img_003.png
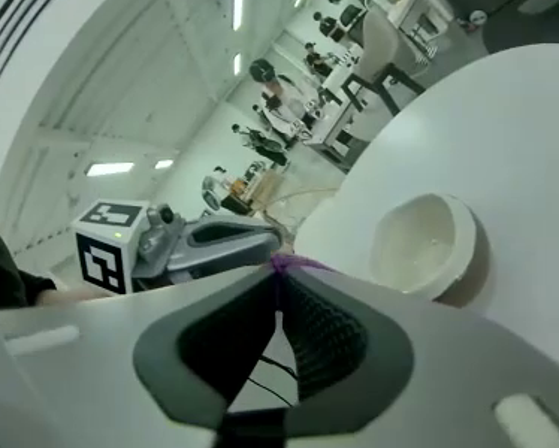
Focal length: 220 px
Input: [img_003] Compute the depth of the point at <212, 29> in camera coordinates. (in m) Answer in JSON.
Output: {"result_m": 2.64}
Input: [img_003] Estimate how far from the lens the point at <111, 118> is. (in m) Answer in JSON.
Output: {"result_m": 2.40}
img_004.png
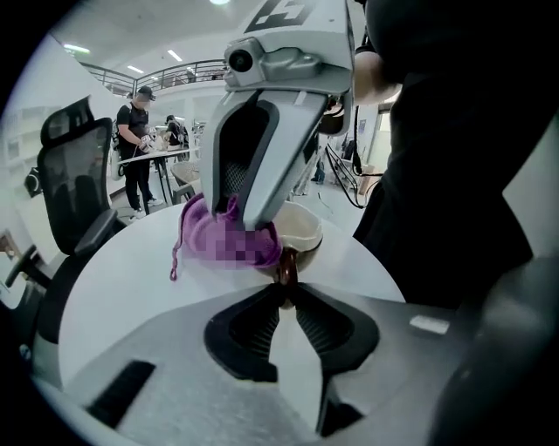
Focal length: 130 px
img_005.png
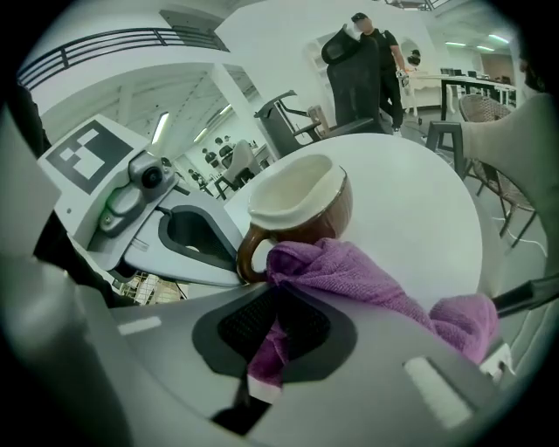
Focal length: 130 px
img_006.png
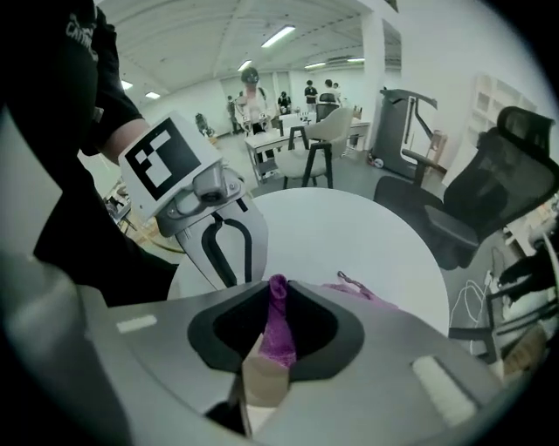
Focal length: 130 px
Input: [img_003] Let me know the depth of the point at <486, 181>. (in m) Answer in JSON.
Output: {"result_m": 0.20}
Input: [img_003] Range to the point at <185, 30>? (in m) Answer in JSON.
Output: {"result_m": 2.12}
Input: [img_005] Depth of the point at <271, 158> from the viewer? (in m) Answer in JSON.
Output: {"result_m": 2.70}
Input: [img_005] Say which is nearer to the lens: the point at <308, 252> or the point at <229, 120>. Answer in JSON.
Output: {"result": "point at <308, 252>"}
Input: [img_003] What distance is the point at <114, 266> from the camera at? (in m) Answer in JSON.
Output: {"result_m": 0.18}
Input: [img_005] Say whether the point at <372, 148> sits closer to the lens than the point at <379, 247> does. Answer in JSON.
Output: {"result": false}
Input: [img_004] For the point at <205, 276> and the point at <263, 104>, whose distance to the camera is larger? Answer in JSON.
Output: {"result": "point at <205, 276>"}
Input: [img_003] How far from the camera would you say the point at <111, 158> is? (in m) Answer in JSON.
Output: {"result_m": 3.01}
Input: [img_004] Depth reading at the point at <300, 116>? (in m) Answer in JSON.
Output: {"result_m": 0.08}
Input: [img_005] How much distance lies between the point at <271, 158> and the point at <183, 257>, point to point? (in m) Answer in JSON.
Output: {"result_m": 2.93}
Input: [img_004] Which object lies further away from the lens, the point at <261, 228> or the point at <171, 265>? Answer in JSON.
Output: {"result": "point at <171, 265>"}
